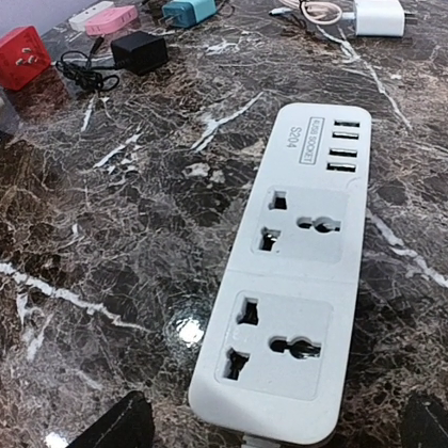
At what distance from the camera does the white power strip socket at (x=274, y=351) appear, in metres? 0.114
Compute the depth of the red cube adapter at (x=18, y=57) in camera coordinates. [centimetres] 31.6
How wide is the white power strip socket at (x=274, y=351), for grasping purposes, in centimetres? 4.8
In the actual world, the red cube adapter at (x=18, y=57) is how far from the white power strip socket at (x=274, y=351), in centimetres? 43.1
